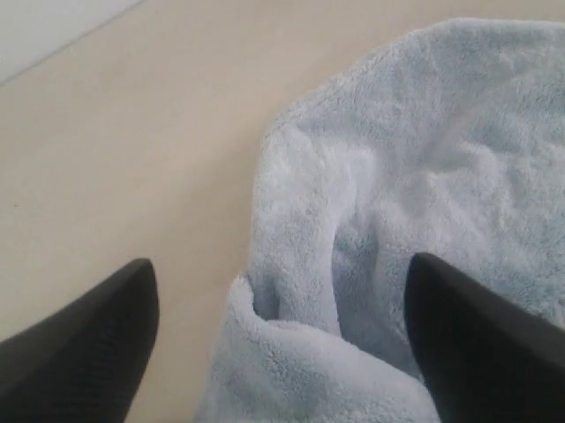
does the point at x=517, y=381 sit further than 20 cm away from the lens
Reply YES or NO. NO
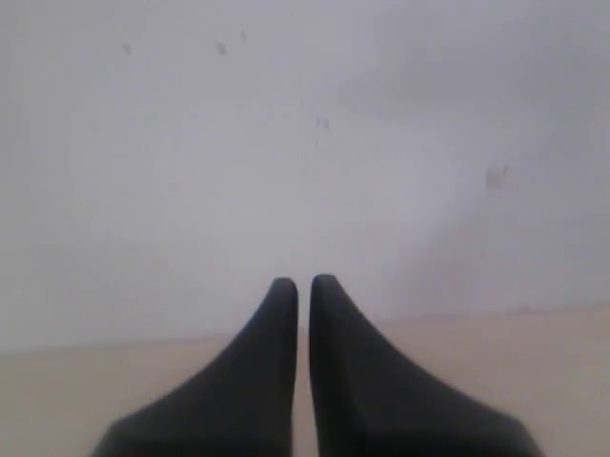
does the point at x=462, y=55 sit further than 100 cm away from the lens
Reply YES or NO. NO
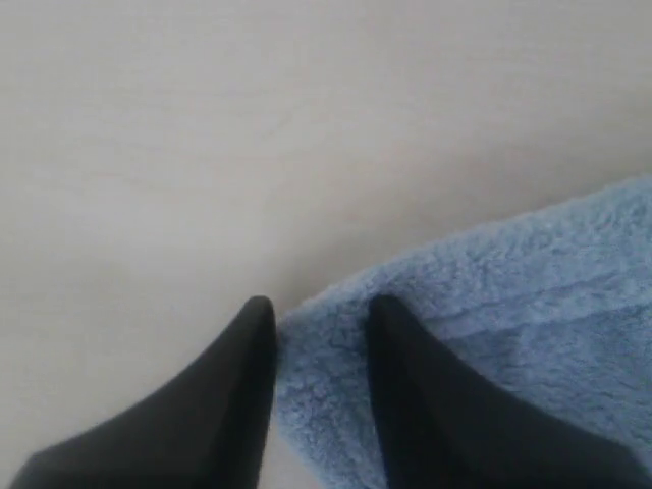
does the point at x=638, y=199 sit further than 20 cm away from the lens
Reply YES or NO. NO
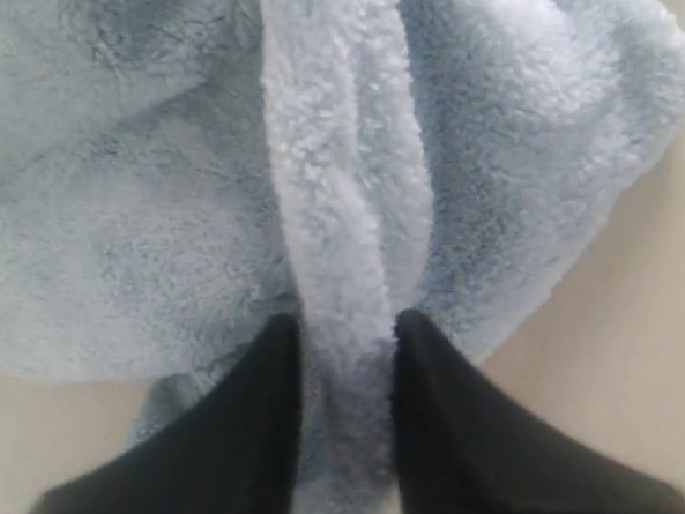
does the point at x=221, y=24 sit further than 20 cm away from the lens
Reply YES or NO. NO
